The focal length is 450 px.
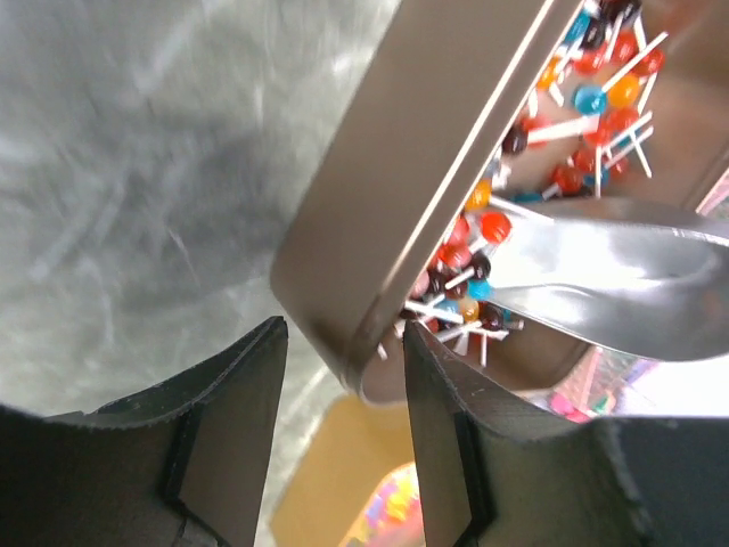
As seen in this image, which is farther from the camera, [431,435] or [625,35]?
[625,35]

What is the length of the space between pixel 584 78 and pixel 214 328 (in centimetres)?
19.5

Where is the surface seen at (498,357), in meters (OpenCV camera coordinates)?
(0.079, 0.047, 0.261)

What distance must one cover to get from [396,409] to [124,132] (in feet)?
0.641

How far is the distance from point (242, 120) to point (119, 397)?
0.109m

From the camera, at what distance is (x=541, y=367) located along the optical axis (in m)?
0.260

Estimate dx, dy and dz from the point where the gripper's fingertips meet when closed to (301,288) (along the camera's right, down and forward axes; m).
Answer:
(-0.015, -0.013, 0.005)

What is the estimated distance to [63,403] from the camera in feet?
0.495

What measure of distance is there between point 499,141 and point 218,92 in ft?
0.259

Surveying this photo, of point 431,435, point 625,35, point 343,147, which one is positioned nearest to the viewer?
point 431,435

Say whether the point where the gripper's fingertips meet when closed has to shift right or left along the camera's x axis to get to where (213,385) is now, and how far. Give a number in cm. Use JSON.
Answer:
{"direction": "left", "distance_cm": 2.3}

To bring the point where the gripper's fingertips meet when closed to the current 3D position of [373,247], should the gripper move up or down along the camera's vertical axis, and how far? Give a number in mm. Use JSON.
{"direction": "up", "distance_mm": 26}

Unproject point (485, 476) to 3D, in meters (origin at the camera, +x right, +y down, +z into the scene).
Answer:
(0.015, 0.024, 0.054)

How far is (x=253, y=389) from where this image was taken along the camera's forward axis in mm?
106

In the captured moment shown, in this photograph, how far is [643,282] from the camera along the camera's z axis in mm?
220

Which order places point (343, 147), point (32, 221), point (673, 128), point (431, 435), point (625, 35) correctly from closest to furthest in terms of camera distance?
1. point (431, 435)
2. point (32, 221)
3. point (343, 147)
4. point (625, 35)
5. point (673, 128)

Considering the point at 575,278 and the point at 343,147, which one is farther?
the point at 575,278

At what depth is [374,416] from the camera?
9.48 inches

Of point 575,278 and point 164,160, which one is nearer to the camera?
point 164,160

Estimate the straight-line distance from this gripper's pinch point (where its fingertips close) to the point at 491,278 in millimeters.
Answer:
96

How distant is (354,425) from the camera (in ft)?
0.779

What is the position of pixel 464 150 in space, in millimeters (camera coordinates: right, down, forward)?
(26, -33, 116)

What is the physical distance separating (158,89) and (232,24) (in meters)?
0.026

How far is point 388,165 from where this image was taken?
13.3 centimetres

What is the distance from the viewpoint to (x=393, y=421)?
0.244 meters

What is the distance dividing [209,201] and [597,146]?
0.194 m

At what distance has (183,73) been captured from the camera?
4.65 inches
